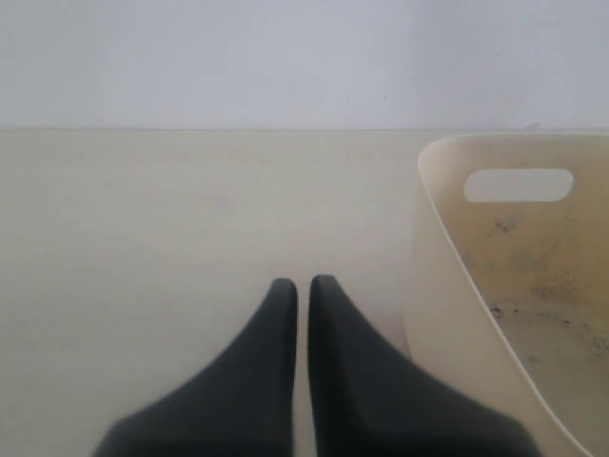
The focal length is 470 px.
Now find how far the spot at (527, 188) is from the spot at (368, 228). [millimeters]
Close to 201 millimeters.
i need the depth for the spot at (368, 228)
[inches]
18.7 inches, roughly.
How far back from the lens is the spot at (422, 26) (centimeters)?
Maybe 60.7 centimeters.
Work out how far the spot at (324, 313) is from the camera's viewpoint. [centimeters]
It's 9.5 centimeters away.
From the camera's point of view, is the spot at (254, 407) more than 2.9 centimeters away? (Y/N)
Y
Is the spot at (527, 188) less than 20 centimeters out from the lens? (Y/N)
N
